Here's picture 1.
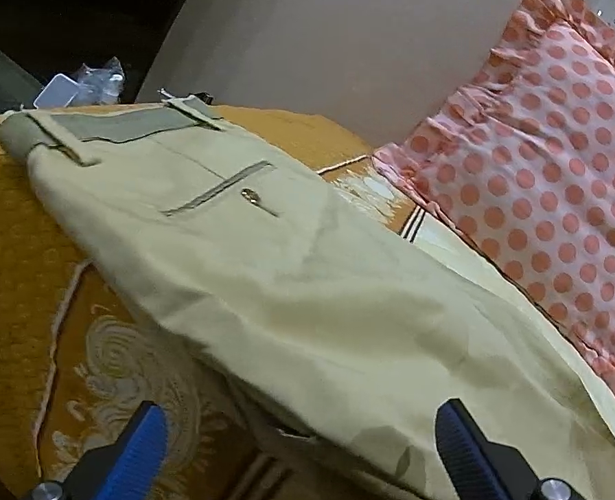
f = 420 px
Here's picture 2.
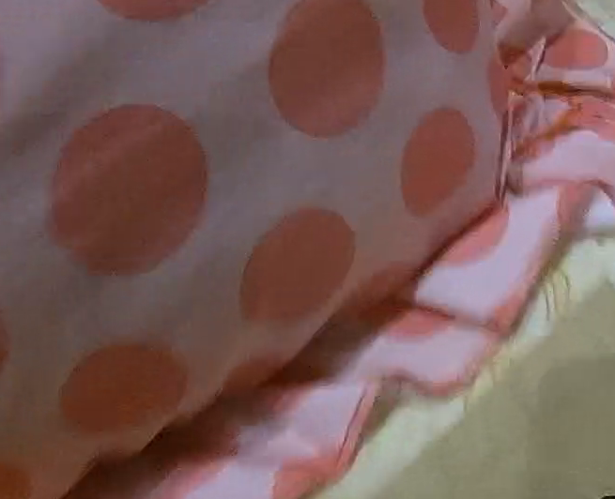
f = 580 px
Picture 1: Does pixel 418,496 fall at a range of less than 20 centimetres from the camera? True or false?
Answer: true
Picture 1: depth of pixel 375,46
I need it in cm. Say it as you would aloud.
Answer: sixty-six centimetres
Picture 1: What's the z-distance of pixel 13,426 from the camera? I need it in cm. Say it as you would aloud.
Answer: twenty-six centimetres
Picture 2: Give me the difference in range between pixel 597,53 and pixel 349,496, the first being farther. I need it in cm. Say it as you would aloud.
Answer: six centimetres
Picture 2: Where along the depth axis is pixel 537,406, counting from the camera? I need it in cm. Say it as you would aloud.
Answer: twelve centimetres
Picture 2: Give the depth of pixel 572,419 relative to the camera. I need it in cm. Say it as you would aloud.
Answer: eleven centimetres
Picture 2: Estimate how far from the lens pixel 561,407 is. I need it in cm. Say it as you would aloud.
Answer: twelve centimetres
